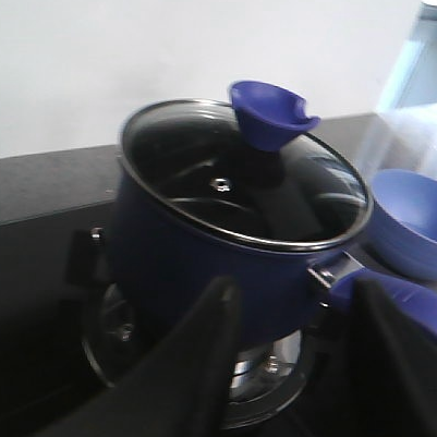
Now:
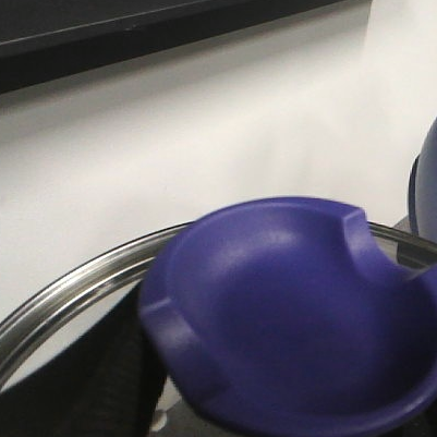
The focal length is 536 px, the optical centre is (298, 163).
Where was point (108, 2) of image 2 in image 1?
out of view
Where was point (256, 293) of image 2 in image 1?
moved
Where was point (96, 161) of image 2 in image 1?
out of view
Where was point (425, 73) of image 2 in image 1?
[306, 11]
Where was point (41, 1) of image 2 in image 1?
out of view
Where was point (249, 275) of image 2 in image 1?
moved
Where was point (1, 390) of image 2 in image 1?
on the gripper
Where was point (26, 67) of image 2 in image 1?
out of view
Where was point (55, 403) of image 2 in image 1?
on the gripper
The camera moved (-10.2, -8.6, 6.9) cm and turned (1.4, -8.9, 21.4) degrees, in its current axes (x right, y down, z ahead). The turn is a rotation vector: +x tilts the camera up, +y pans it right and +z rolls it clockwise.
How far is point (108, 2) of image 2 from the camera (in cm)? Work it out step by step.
Match in image 1: out of view, so can't triangulate
Depth: about 26.5 cm
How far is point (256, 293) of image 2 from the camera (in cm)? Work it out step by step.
Match in image 1: it moved, so can't triangulate
Depth: about 11.1 cm
